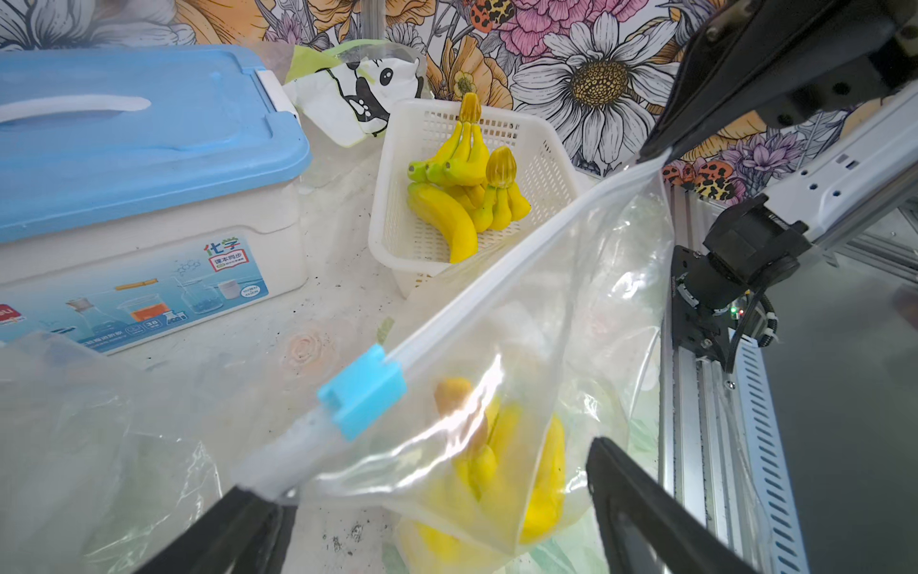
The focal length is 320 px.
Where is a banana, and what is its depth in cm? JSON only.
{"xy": [431, 202], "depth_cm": 44.5}
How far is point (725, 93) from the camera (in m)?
0.144
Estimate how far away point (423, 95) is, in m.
0.675
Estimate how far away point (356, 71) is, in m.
0.544
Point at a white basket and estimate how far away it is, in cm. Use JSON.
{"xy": [409, 248], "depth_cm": 46.7}
